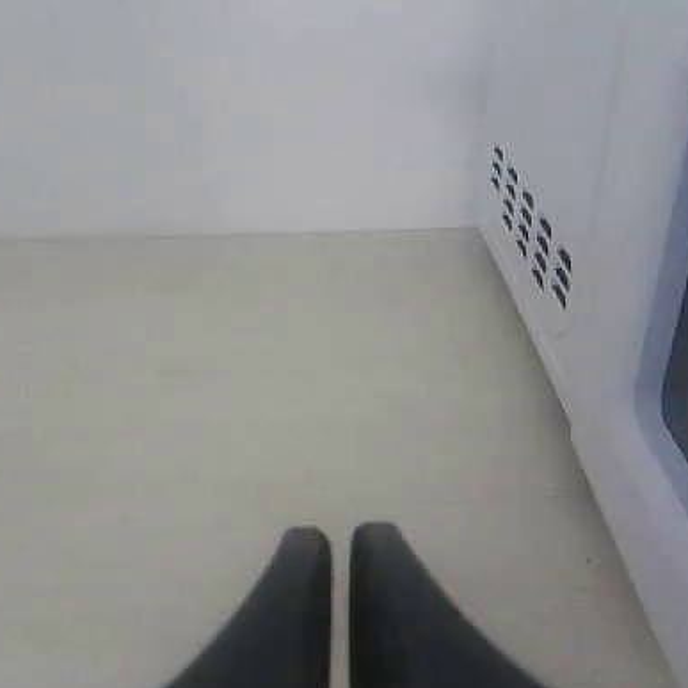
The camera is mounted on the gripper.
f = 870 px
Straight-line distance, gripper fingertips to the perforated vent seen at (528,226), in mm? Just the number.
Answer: 377
